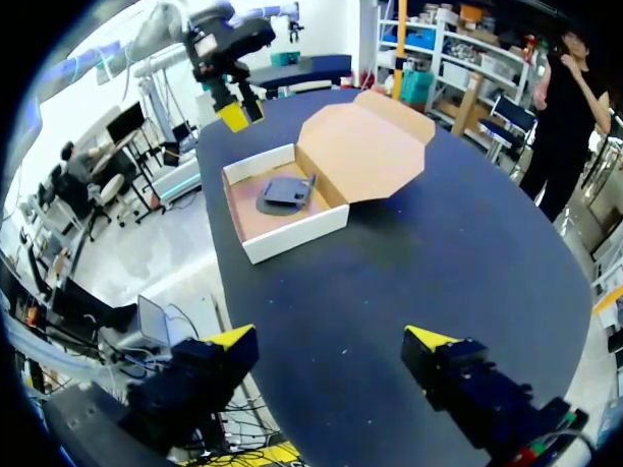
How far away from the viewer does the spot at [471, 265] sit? ~24.5 centimeters
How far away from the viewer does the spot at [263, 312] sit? ~23.5 centimeters
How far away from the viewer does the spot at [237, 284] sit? ~26.1 centimeters
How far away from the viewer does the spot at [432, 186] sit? ~35.1 centimeters
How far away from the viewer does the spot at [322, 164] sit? ~32.9 centimeters
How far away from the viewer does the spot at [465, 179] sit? ~36.7 centimeters
